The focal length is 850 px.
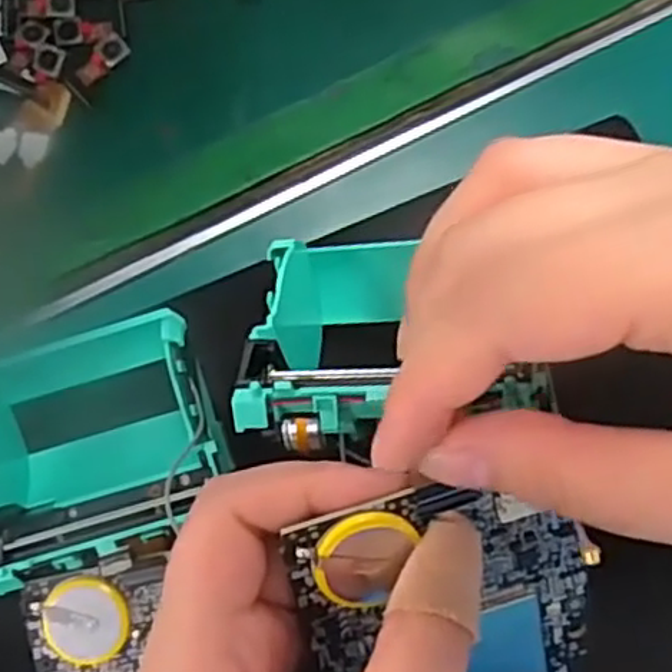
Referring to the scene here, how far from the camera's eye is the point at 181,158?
10.30 inches

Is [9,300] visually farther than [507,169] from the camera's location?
Yes

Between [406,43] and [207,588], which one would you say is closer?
[207,588]

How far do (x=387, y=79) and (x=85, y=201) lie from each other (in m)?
0.101

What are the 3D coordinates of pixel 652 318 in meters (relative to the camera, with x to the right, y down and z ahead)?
(0.047, -0.002, 0.130)

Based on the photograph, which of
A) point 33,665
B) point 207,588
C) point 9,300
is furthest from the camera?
point 9,300

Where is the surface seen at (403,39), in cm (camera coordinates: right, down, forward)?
(2.1, -9.2, 27.1)

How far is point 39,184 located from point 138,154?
0.031 meters

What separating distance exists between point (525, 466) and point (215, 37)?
0.592ft

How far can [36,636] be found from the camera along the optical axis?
23.1 cm

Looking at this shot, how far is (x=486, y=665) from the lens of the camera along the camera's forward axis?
204 mm

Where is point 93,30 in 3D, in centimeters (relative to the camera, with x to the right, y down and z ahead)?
(-7.5, -9.4, 26.4)

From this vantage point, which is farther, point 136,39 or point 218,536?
point 136,39

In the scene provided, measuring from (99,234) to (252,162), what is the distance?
0.052 m

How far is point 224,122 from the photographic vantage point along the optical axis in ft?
0.867

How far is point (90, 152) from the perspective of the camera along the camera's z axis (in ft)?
0.852

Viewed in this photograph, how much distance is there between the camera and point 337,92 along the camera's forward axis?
10.53 inches

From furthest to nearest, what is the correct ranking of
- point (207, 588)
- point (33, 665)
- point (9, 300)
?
point (9, 300), point (33, 665), point (207, 588)

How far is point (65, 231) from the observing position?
256mm

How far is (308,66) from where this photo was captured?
0.269m

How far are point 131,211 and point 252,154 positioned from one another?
4.1 cm

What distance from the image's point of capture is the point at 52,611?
23.0cm

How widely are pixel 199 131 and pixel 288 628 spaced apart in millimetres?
154
